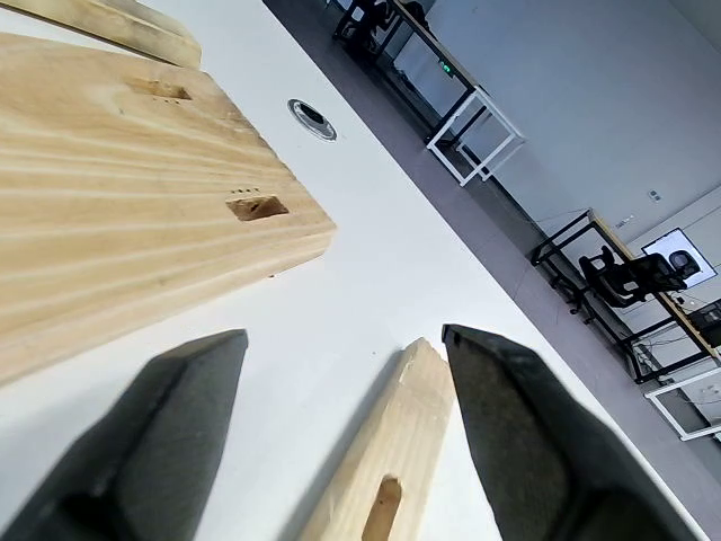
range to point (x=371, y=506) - 5 inches
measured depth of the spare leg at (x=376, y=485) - 5 inches
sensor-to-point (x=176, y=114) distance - 7 inches
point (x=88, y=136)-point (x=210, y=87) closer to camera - point (x=88, y=136)
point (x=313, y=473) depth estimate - 6 inches
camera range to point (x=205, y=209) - 6 inches
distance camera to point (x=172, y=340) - 6 inches
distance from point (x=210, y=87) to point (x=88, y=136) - 4 inches
